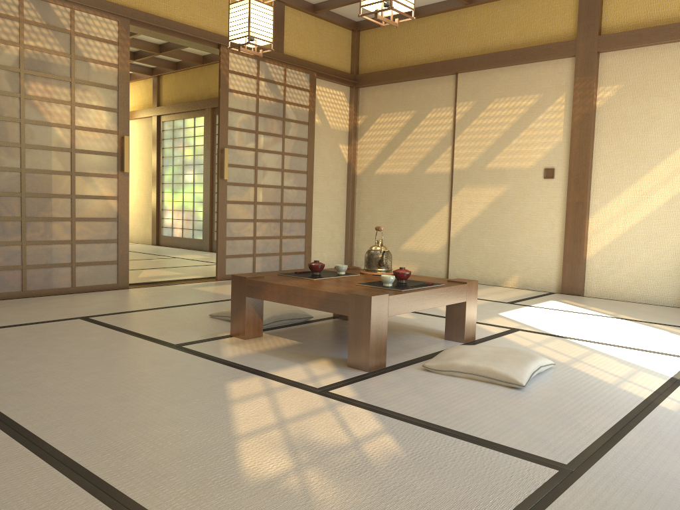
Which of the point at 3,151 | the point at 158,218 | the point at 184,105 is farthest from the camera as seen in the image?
the point at 158,218

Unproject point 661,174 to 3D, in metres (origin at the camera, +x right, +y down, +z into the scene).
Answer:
(2.77, -0.69, 5.06)

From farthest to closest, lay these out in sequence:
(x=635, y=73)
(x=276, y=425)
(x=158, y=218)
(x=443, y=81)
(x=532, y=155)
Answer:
(x=158, y=218), (x=443, y=81), (x=532, y=155), (x=635, y=73), (x=276, y=425)

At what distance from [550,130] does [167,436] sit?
194 inches

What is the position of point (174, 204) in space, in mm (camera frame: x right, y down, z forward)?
(-2796, -846, 9939)

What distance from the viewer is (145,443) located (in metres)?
1.81

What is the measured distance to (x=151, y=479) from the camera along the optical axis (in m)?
1.58

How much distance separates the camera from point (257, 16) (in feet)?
12.9

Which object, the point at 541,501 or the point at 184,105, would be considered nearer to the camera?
the point at 541,501

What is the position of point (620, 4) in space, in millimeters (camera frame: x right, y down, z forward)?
(2488, -2217, 5222)

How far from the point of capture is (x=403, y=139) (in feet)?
22.4

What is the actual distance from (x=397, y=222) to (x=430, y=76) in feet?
5.49

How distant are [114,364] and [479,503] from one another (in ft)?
5.98

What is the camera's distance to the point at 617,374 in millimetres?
2773

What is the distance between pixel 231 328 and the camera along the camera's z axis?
3.32 meters

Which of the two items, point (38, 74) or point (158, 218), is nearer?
point (38, 74)

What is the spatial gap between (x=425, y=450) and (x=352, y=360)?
0.95 m

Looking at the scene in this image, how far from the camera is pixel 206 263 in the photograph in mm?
7317

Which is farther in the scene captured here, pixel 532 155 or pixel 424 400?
pixel 532 155

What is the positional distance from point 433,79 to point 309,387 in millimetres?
4948

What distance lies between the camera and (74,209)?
467 centimetres

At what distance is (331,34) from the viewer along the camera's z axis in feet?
22.6

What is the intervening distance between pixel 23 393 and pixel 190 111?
7842 millimetres
